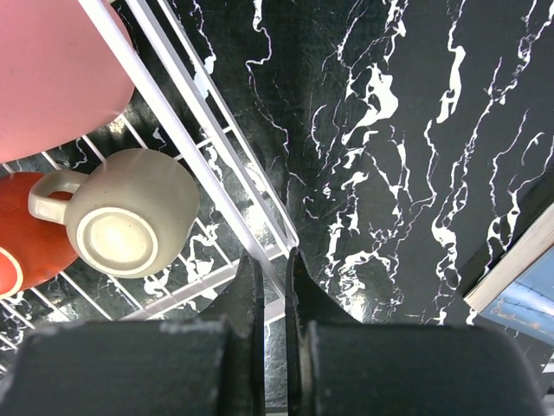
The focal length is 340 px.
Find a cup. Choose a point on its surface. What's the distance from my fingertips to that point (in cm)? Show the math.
Where the fingertips would meet: pixel (276, 256), depth ≈ 14.9 cm
Cup: pixel (130, 214), depth ≈ 16.3 cm
Forward = object depth − fingertip depth = 16.3 − 14.9 = 1.4 cm
Right of the fingertips ≈ -7.1 cm
Down from the fingertips ≈ -1.8 cm
Distance = √(forward² + right² + down²) = √(1.4² + (-7.1)² + (-1.8)²) = 7.5 cm
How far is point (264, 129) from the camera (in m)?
0.248
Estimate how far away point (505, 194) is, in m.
0.289
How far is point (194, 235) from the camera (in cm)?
28.3
